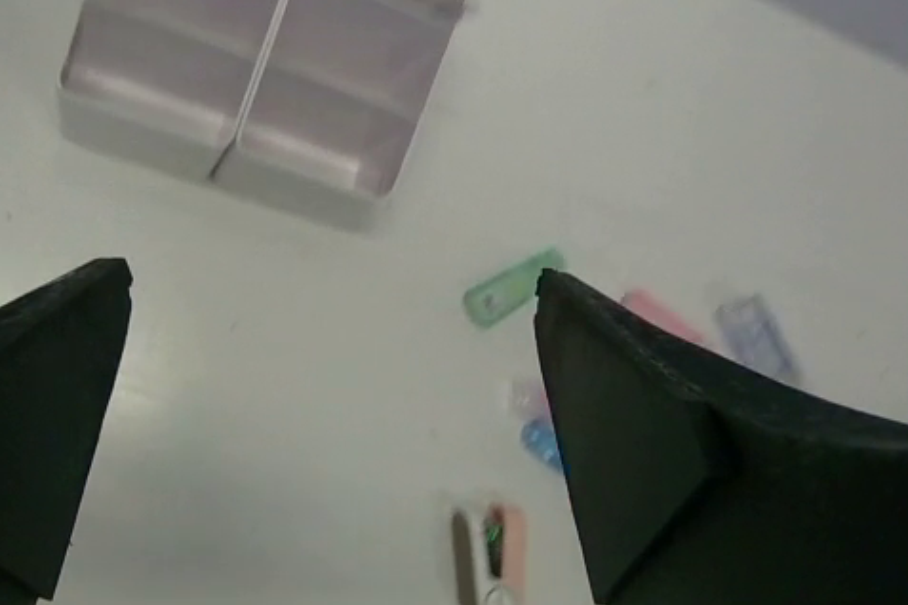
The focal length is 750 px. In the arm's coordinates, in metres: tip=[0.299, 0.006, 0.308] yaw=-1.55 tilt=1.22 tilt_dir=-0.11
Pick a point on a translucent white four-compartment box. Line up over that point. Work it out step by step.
Translucent white four-compartment box: at (250, 65)
Spot straight below the gripper: (158, 381)
Offset right in the picture ≈ 0.024 m
Offset up in the picture ≈ 0.161 m
Picture right, in the arm's axes = (cos(yaw), sin(yaw)) = (cos(-1.55), sin(-1.55)) = (0.021, -1.000)
Picture up, in the arm's axes = (-sin(yaw), cos(yaw)) = (1.000, 0.021)
Move = offset right × picture right + offset up × picture up = 0.024 × (0.021, -1.000) + 0.161 × (1.000, 0.021) = (0.162, -0.021) m
New position = tip + move = (0.299, 0.006) + (0.162, -0.021) = (0.461, -0.015) m
Length of the move = √(0.162² + (-0.021)²) = 0.163 m
Lined up already (within 0.02 m)? 0.163 ≥ 0.02, so no
